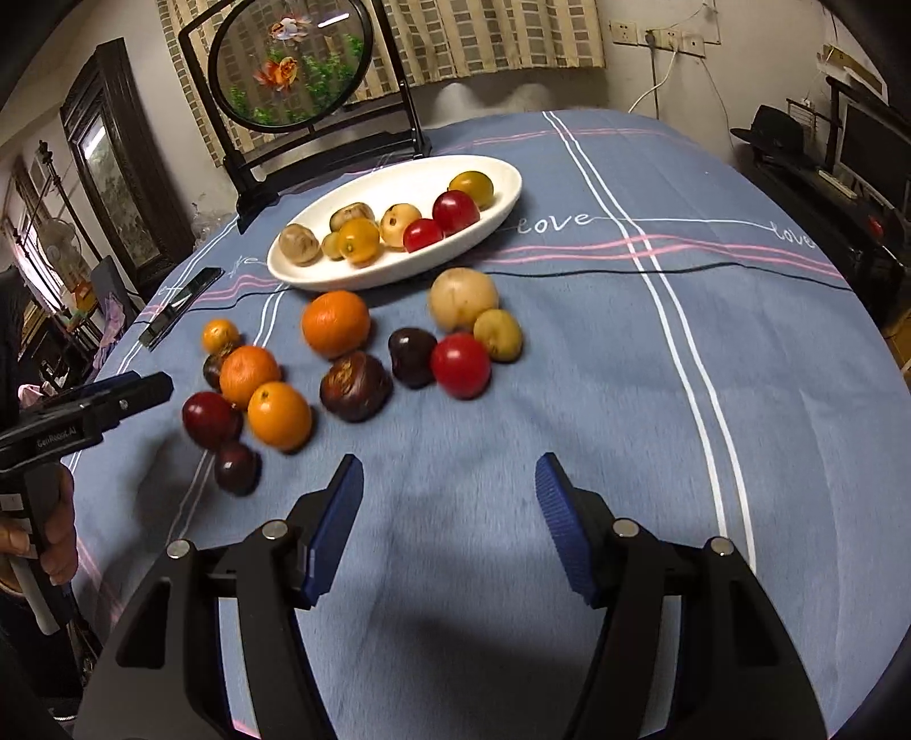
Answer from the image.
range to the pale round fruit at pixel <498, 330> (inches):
7.1
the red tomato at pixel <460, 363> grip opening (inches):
1.3
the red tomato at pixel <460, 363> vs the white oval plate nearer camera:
red tomato
